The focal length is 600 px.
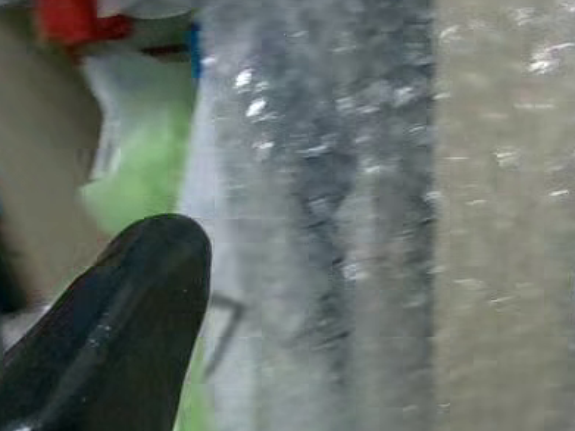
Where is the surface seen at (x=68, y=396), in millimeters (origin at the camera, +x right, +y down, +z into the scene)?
(-22, 18, 62)

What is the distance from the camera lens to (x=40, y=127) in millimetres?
915

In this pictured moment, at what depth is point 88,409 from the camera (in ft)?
0.210

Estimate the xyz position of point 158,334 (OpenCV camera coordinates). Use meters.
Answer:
(-0.016, 0.015, 0.079)

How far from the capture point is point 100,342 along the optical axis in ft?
0.221

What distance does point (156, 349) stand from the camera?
0.079 m

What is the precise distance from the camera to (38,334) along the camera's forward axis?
0.069 meters

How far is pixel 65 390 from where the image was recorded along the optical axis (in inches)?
2.47

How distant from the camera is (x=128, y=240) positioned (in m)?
0.088

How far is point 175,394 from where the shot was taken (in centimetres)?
9.1

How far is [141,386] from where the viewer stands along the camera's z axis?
0.076 m
